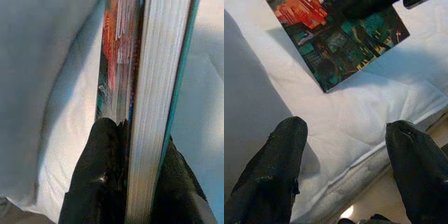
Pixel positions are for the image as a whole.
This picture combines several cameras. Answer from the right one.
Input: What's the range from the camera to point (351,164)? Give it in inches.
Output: It's 11.5in away.
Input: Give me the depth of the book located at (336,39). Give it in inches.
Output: Maybe 11.2in.
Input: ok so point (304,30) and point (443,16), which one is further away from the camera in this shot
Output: Point (443,16) is more distant.
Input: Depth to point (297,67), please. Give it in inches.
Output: Around 12.2in.
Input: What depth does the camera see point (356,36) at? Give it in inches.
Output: Maybe 11.2in.
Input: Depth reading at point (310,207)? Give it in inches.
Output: Around 10.0in.
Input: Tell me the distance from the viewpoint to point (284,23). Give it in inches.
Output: That's 10.9in.
